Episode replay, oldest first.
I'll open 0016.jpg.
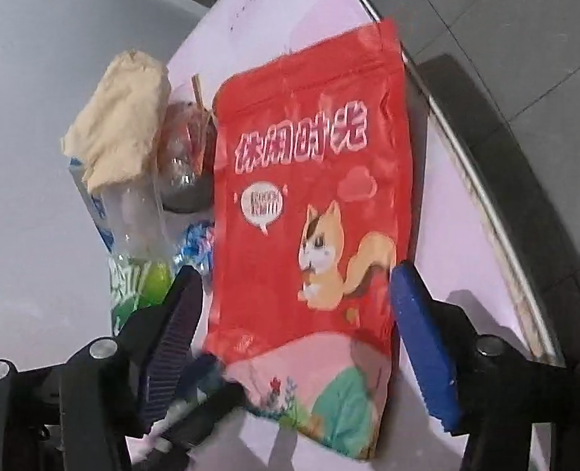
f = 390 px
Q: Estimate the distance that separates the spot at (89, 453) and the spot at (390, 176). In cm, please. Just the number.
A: 15.1
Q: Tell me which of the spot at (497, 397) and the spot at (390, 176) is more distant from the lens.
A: spot at (390, 176)
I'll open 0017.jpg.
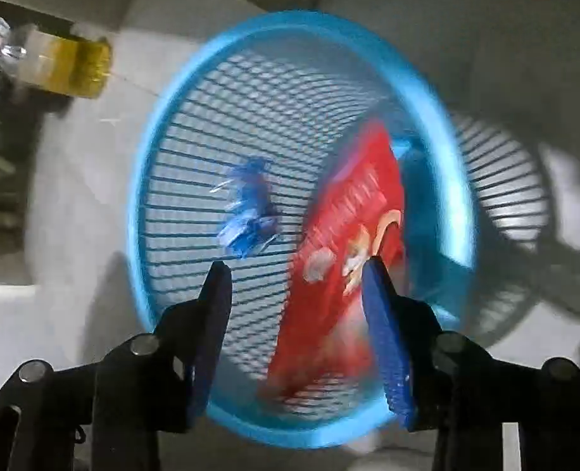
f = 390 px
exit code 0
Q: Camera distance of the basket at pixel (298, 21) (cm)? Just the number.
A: 17.6
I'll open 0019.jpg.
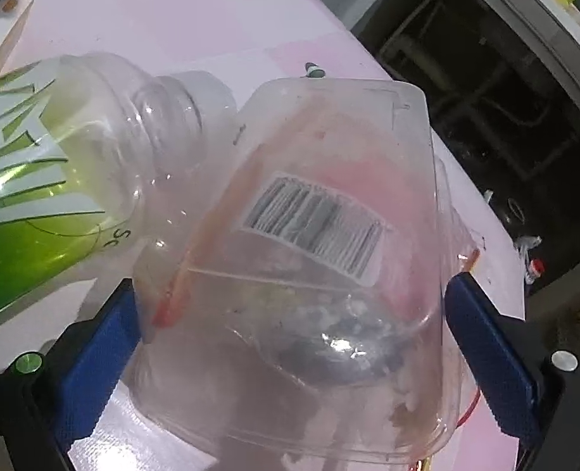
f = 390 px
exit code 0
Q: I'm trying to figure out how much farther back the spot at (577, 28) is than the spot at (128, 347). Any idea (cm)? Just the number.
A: 92.7
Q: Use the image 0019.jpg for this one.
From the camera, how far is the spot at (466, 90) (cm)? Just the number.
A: 123.2
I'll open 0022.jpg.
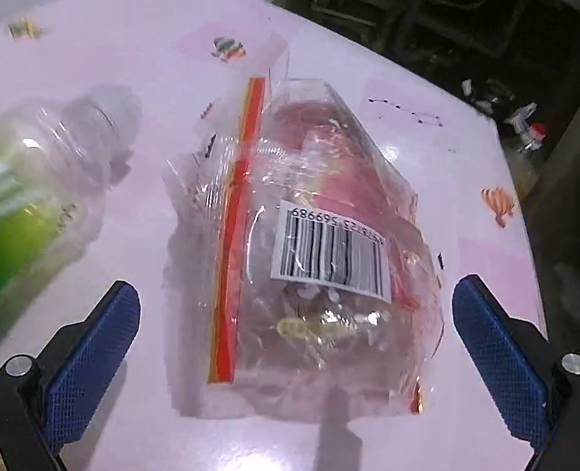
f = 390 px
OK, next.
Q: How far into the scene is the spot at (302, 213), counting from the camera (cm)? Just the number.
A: 13.1
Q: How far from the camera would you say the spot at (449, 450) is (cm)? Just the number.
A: 15.9
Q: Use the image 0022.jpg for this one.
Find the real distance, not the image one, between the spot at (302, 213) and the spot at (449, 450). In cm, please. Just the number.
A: 14.0
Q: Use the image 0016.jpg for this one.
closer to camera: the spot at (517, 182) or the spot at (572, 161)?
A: spot at (572, 161)
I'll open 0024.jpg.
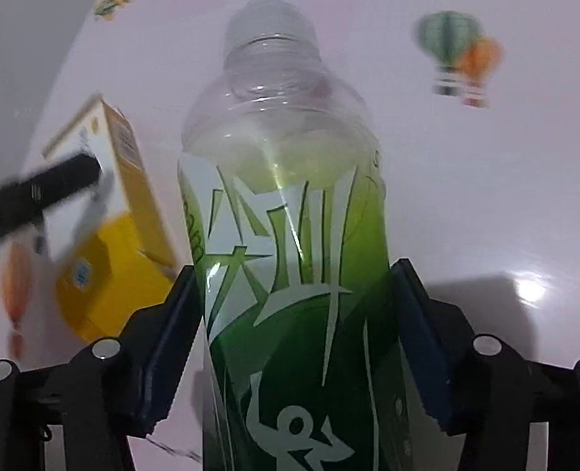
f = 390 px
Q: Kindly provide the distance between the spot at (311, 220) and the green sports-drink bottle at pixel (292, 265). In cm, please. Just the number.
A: 1.2
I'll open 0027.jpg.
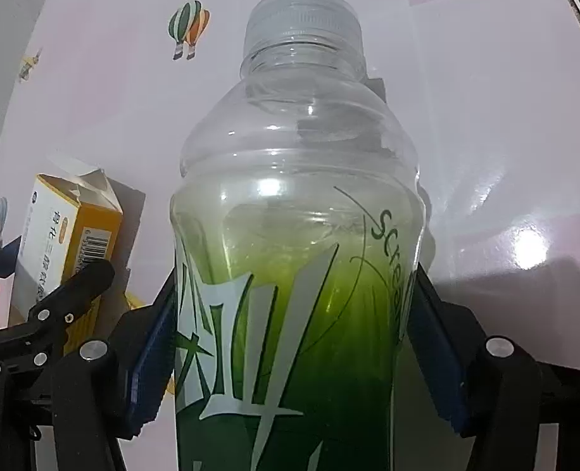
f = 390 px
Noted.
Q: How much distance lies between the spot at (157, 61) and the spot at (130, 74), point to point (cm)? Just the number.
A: 2.9
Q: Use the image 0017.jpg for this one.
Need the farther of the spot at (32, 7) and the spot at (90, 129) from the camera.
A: spot at (90, 129)
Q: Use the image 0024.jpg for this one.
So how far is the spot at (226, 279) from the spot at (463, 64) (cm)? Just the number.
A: 14.2
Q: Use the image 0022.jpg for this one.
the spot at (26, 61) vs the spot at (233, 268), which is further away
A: spot at (26, 61)
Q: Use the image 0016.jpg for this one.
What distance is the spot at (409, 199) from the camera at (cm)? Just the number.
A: 16.1
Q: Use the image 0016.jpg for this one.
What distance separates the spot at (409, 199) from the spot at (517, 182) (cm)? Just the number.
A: 53.4
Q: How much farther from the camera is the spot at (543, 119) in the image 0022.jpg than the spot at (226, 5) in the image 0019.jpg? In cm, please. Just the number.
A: 84.6
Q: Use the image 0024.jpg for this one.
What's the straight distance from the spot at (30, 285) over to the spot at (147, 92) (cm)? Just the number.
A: 18.1
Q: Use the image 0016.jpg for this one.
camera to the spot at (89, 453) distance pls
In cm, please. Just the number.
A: 5.1
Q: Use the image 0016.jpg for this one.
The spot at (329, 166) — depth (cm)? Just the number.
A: 19.0
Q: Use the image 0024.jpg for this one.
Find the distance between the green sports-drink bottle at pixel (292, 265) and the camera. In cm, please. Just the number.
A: 9.6
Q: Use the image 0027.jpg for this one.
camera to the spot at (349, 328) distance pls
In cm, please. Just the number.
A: 8.4
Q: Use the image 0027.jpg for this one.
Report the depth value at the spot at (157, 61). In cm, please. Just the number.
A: 23.4
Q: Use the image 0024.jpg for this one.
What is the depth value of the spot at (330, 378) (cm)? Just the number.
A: 9.0
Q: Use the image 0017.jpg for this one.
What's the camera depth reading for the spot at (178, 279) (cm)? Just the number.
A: 30.2
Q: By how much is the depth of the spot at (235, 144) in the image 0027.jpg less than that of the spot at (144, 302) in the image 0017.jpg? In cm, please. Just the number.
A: 17.6
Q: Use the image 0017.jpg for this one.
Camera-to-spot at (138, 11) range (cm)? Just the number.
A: 73.9
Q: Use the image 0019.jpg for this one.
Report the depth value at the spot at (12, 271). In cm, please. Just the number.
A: 8.5
